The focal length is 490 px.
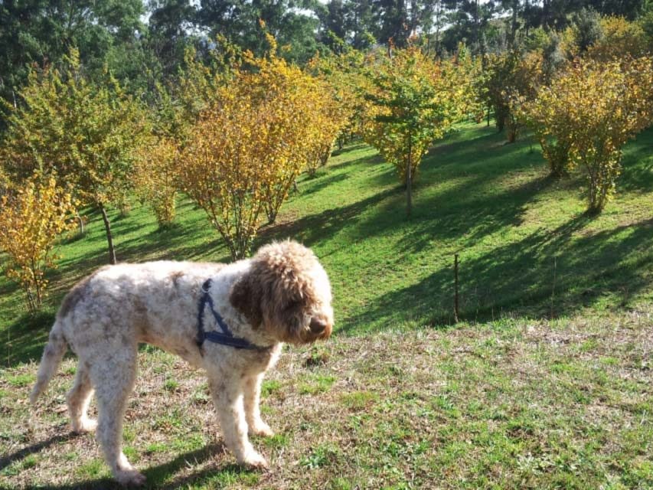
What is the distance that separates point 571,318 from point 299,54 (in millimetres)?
46731

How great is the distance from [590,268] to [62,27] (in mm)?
44404

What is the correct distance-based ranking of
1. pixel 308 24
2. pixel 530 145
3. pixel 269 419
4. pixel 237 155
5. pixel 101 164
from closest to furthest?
pixel 269 419
pixel 237 155
pixel 101 164
pixel 530 145
pixel 308 24

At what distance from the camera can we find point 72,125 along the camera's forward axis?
13.3m

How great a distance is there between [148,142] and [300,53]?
108ft

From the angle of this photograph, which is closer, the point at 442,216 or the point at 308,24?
the point at 442,216

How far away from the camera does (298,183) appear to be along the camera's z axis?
2248cm

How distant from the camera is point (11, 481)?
11.5 feet

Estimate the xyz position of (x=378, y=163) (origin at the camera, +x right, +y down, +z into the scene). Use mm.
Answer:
(2488, -3881, 23225)

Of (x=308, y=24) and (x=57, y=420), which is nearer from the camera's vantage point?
(x=57, y=420)

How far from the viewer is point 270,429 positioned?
3.89m

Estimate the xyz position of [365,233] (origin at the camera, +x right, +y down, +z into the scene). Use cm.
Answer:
(119, -36, 1475)

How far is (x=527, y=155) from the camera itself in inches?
727

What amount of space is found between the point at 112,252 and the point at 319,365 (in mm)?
11533

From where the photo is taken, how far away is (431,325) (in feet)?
25.7

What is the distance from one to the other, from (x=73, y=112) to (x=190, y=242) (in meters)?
5.29

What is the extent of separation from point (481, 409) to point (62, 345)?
3239mm

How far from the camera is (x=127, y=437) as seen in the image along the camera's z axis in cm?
394

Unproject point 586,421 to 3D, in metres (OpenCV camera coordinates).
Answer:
(1.99, 1.35, 3.68)

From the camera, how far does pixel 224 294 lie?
3267 millimetres

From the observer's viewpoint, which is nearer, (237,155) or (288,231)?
(237,155)

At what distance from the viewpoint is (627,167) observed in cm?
1548

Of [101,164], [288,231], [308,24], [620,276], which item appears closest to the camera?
[620,276]
